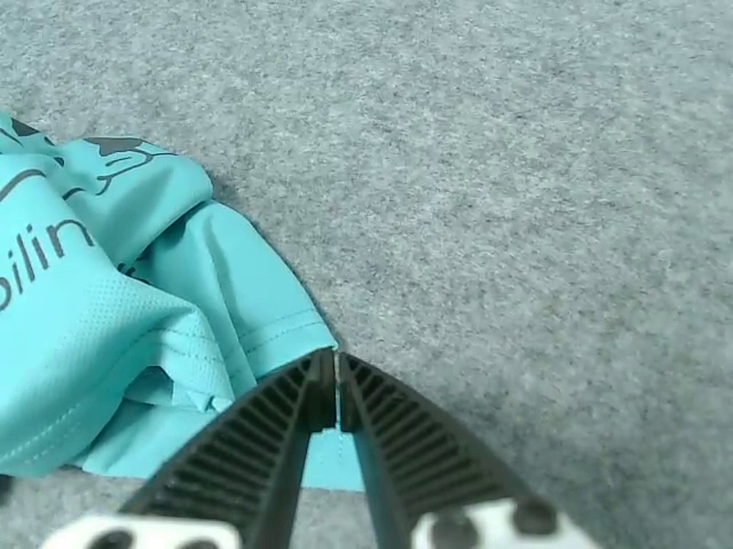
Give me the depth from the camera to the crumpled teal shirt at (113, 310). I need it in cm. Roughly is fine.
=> About 16 cm
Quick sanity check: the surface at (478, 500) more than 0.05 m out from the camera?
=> Yes
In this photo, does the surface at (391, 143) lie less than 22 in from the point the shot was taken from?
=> Yes
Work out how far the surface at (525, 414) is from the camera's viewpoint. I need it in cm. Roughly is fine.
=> About 19 cm
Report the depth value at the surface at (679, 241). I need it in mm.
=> About 216 mm
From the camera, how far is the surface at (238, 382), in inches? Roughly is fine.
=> About 7 in
